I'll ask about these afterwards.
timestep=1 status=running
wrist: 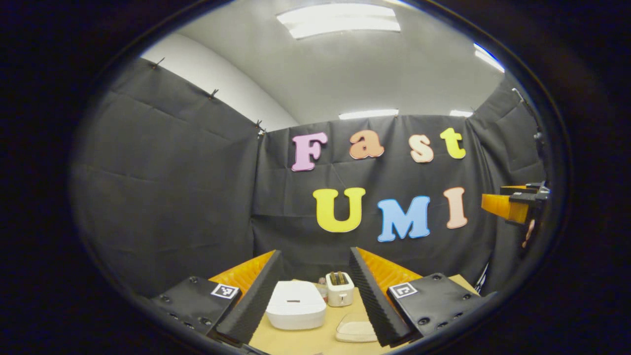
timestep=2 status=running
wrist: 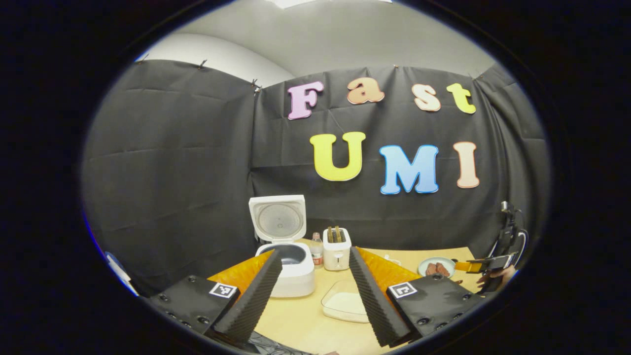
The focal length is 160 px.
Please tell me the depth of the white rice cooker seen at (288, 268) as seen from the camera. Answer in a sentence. The white rice cooker seen at (288, 268) sits about 0.490 meters away.
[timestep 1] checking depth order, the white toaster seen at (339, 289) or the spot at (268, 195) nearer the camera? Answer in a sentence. The nearer one is the white toaster seen at (339, 289).
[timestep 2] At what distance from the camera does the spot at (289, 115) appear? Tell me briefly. Around 1.098 meters.
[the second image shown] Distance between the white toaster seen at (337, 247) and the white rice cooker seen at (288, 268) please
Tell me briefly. About 0.256 meters.
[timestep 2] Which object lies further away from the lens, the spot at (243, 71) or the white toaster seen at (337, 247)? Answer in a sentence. The spot at (243, 71) is the farther one.
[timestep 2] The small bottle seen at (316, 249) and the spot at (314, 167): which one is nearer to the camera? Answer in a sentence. Pretty sure it's the small bottle seen at (316, 249).
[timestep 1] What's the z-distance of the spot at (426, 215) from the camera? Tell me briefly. Close to 0.788 meters.
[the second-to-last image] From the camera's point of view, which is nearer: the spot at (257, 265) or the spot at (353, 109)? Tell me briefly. Closer: the spot at (257, 265)
